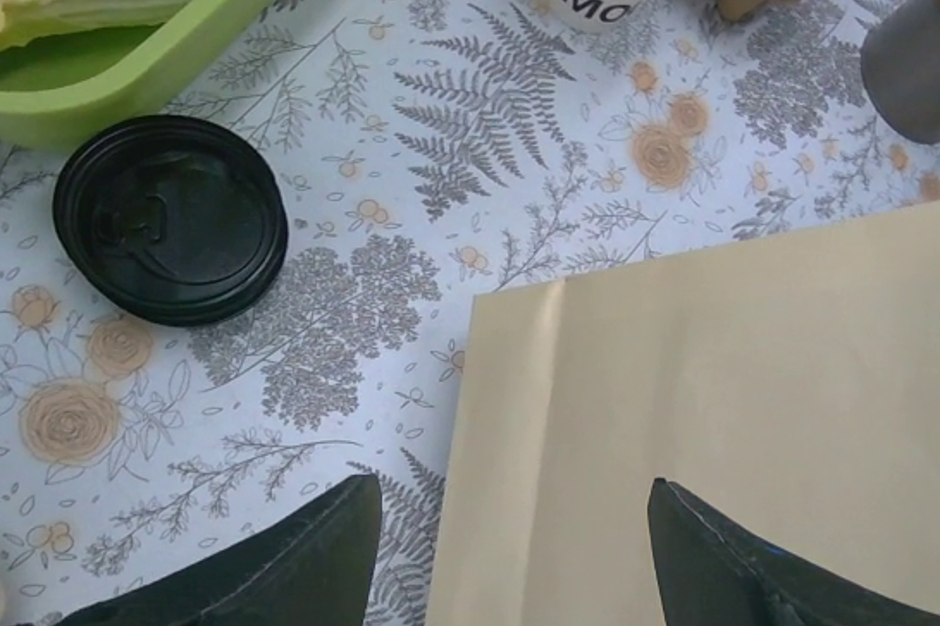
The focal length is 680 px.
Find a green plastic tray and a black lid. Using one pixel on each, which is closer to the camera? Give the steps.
Green plastic tray: at (129, 86), depth ≈ 26.3 cm
Black lid: at (167, 212), depth ≈ 30.4 cm
Compare the depths: 26.3 < 30.4
Closer: green plastic tray
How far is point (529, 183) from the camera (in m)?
0.403
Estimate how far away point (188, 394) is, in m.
0.323
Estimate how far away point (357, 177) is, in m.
0.367
